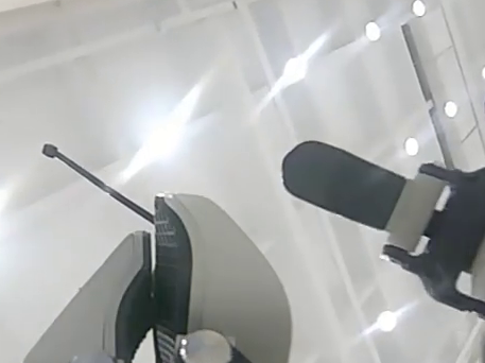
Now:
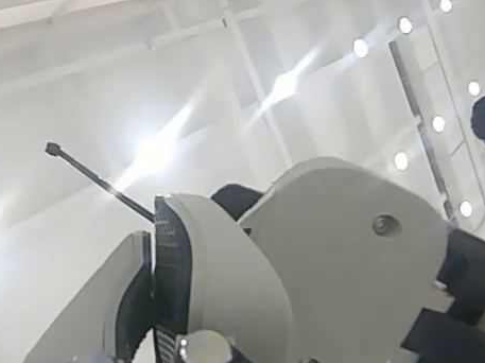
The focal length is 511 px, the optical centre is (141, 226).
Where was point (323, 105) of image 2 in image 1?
[333, 89]
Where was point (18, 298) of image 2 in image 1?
[26, 282]
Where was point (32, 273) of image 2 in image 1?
[40, 257]
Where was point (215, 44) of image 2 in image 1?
[226, 26]
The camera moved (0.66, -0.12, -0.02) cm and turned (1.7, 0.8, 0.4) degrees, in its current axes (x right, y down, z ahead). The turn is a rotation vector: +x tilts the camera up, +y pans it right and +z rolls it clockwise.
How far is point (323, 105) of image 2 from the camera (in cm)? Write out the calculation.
Same point in image 1: (333, 89)
Lens distortion: small
With the camera's turn undone = (333, 89) rotated by (-1.7, -0.8, -0.4) degrees = (323, 104)
Shift in y = 104 - 105 = -1 px, too small to triangulate
Estimated depth: about 653.2 cm
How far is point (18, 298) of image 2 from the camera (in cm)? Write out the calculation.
Same point in image 1: (26, 282)
Lens distortion: small
With the camera's turn undone = (26, 282) rotated by (-1.7, -0.8, -0.4) degrees = (18, 298)
Shift in x = 18 - 18 = 0 px, too small to triangulate
Estimated depth: about 579.0 cm
